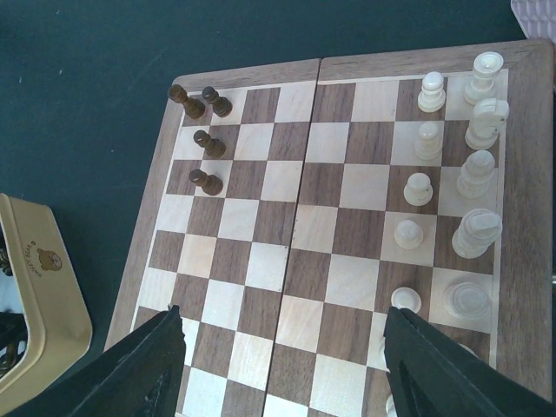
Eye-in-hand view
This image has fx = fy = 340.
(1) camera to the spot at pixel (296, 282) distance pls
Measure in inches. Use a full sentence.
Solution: Measured from the camera, the spot at pixel (296, 282) is 8.7 in away.
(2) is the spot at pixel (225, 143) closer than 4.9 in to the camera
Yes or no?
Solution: No
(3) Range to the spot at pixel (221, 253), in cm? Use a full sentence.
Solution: Measured from the camera, the spot at pixel (221, 253) is 24.9 cm away.
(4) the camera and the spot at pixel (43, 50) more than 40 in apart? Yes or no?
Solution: No
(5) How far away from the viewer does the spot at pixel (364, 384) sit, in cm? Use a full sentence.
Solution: The estimated depth of the spot at pixel (364, 384) from the camera is 19.1 cm.
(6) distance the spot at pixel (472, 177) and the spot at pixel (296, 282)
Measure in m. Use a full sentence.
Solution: The straight-line distance between the spot at pixel (472, 177) and the spot at pixel (296, 282) is 0.118 m.
